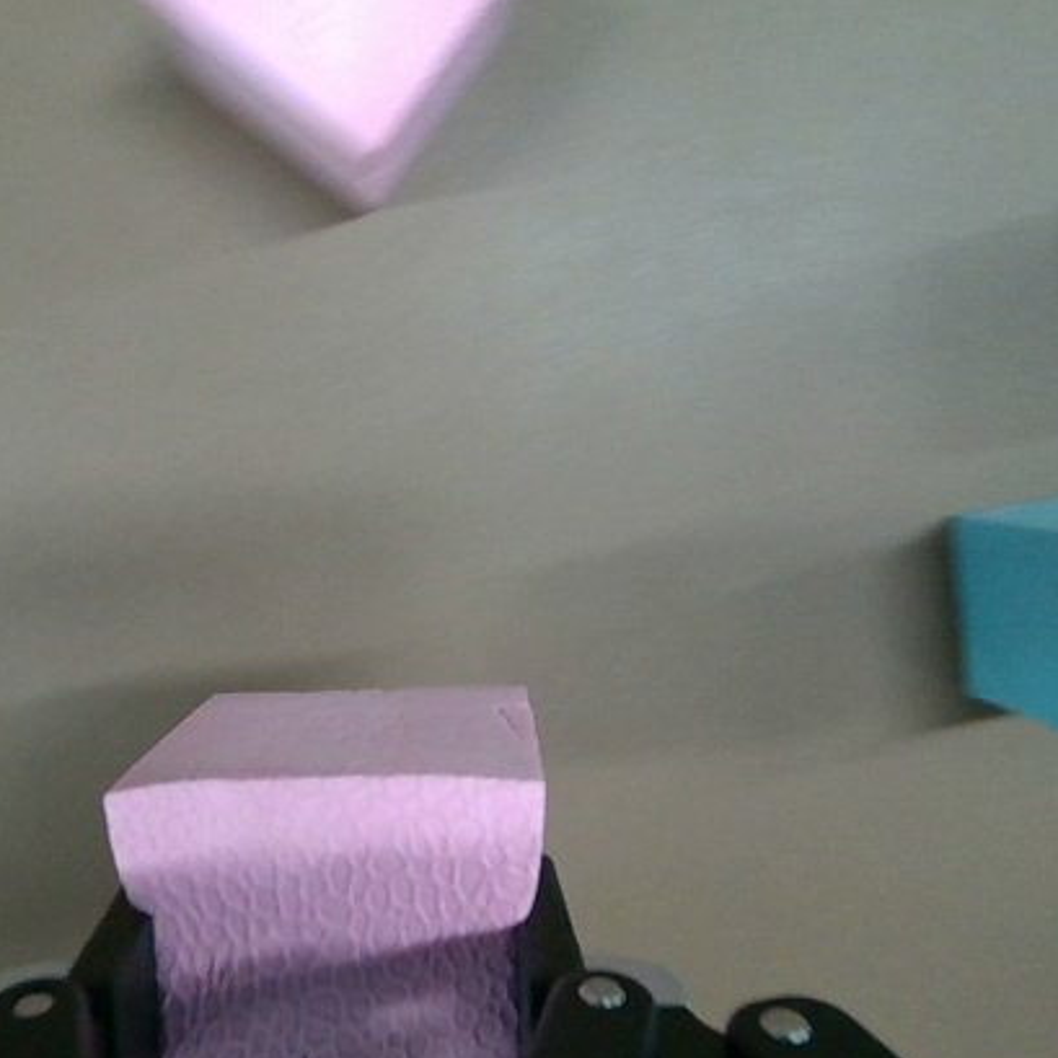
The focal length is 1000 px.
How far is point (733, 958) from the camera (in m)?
0.32
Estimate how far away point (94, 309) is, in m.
0.29
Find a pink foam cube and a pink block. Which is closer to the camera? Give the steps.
Pink foam cube: pixel (337, 29), depth ≈ 23.9 cm
Pink block: pixel (332, 849), depth ≈ 13.5 cm
Comparison: 13.5 < 23.9
Closer to the camera: pink block
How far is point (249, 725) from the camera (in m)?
0.17
